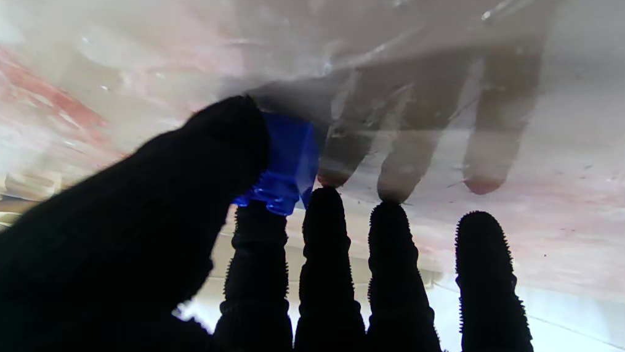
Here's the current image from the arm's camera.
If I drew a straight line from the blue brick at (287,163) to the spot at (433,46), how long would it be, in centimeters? approximately 5.9 centimeters
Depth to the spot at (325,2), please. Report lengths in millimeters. approximately 62 millimeters
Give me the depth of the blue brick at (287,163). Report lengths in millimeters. approximately 111 millimeters
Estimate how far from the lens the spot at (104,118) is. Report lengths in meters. approximately 0.144 meters
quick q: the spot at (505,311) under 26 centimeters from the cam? yes
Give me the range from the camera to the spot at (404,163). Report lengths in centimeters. approximately 11.7 centimeters
